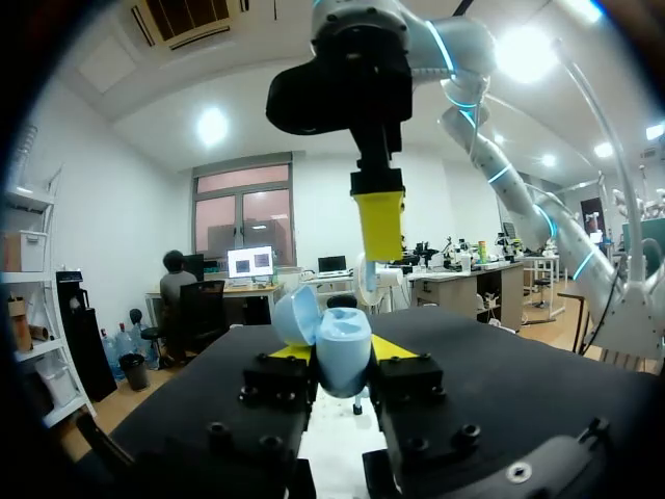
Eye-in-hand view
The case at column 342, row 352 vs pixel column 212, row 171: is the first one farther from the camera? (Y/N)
N
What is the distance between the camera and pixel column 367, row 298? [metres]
1.227 m
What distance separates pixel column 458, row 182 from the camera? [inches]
118.9 in
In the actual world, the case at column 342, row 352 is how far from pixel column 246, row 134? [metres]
2.803 m
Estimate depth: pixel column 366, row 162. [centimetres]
10.7 cm
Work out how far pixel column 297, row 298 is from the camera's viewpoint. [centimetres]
10.2 cm
